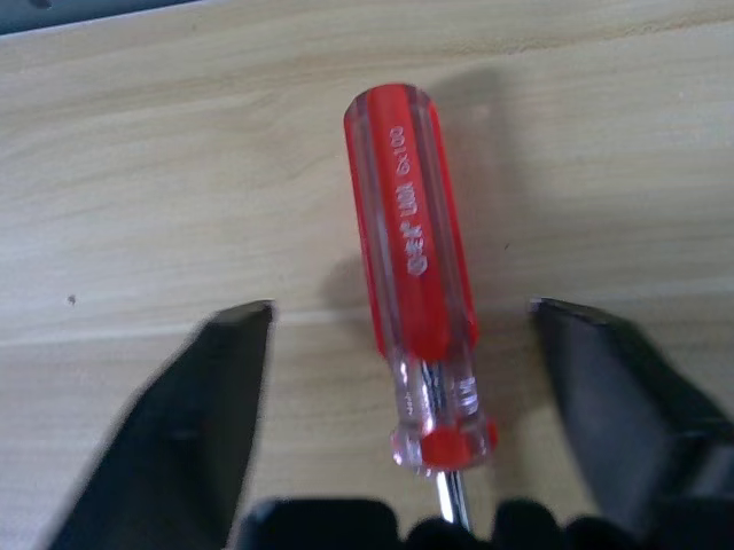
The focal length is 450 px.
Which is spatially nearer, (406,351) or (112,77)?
(406,351)

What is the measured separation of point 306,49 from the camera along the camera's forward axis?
0.139m

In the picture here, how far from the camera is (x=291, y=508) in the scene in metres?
0.058

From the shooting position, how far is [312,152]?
133 mm

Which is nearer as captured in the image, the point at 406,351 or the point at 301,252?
the point at 406,351

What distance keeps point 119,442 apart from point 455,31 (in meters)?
0.132

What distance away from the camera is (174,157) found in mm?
141

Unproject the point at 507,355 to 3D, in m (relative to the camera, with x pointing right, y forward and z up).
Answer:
(0.035, 0.111, -0.019)

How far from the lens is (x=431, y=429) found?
0.097m

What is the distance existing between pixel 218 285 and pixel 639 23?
0.138 metres

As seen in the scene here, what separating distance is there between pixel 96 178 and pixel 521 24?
139 mm

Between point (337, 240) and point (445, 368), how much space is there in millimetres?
48

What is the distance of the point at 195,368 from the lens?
0.241 ft

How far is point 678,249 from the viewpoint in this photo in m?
0.110

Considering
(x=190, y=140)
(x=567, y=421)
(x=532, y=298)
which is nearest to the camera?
(x=567, y=421)

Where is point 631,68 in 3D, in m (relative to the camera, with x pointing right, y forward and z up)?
(0.072, 0.120, 0.057)

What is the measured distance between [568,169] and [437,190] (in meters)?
0.039

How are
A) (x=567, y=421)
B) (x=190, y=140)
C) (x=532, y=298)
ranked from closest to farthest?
(x=567, y=421) → (x=532, y=298) → (x=190, y=140)

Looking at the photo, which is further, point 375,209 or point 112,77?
point 112,77

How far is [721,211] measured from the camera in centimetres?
11.0

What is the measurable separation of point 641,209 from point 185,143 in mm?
133

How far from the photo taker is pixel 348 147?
12.0cm

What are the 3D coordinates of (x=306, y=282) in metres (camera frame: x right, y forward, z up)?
(-0.016, 0.125, -0.001)
